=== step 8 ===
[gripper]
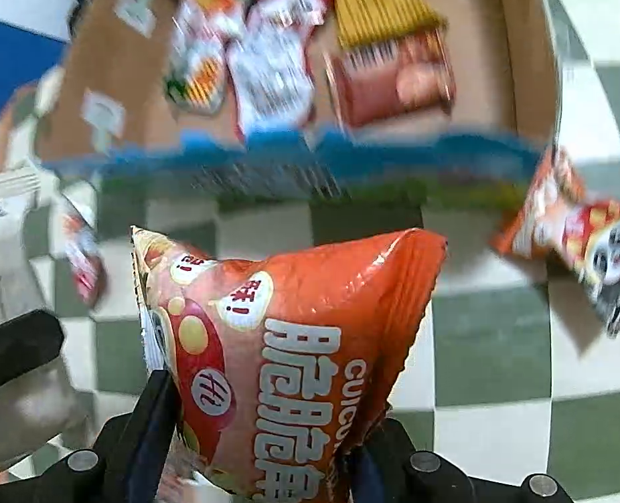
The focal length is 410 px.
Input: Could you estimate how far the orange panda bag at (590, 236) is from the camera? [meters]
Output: 0.199
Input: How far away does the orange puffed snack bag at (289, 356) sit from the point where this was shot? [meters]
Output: 0.075
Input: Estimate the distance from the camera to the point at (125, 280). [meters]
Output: 0.359
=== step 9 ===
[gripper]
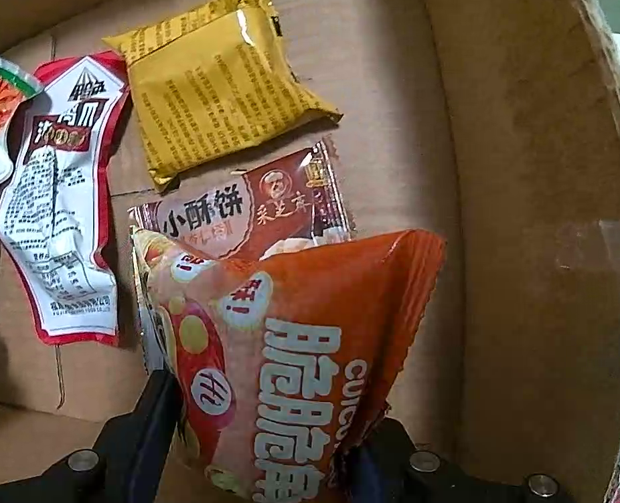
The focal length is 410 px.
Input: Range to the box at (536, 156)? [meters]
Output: 0.091
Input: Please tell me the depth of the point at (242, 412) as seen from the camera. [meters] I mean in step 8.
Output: 0.082
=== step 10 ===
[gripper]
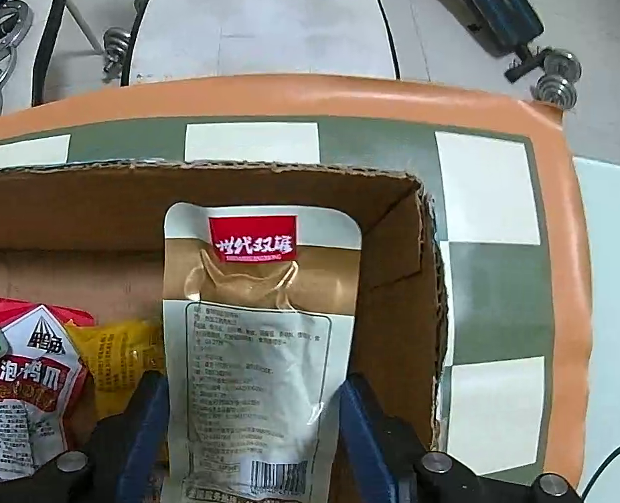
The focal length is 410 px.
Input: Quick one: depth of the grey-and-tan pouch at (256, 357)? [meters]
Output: 0.114
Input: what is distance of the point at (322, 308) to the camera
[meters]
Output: 0.116
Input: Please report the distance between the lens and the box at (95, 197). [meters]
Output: 0.131
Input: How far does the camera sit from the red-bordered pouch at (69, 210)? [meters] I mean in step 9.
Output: 0.162
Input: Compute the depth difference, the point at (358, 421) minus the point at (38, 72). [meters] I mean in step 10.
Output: -0.436
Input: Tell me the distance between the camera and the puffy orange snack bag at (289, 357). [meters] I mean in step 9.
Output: 0.073
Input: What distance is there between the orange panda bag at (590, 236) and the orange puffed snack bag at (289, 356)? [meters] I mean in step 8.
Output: 0.210
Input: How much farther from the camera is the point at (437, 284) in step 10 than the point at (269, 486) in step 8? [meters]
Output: 0.031
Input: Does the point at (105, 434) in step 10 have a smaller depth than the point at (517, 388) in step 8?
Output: Yes
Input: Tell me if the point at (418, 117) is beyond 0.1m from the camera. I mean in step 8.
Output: Yes
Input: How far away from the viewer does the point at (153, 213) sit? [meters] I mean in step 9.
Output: 0.160
